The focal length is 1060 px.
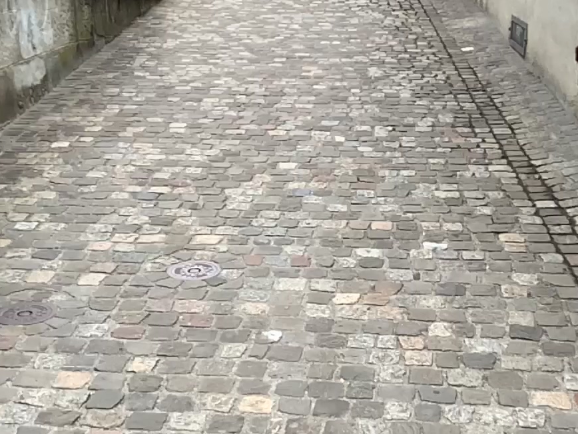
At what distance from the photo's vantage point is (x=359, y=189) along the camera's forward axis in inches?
186

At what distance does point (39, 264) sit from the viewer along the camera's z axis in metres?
3.88

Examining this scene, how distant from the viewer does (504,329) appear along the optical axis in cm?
332

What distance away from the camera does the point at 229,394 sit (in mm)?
2926

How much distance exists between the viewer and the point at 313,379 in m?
3.01

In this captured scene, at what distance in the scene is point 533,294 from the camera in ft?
11.8

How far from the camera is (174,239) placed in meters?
4.12
